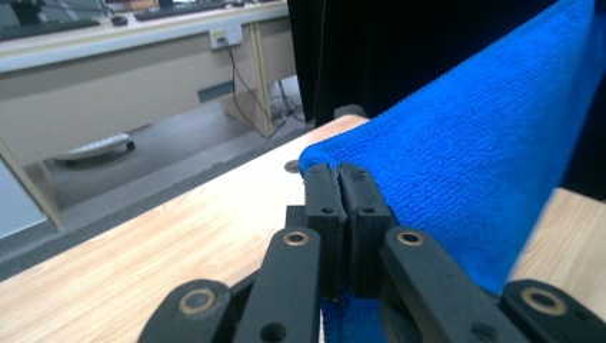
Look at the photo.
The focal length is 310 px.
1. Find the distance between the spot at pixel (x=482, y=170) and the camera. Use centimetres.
14.3
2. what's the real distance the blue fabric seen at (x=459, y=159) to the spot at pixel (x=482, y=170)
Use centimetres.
1.2
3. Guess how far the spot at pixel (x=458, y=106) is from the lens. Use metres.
0.152
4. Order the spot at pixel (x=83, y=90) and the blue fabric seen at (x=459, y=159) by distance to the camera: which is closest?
blue fabric seen at (x=459, y=159)
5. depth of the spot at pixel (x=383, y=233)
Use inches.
3.1
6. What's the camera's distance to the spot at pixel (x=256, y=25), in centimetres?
163.9
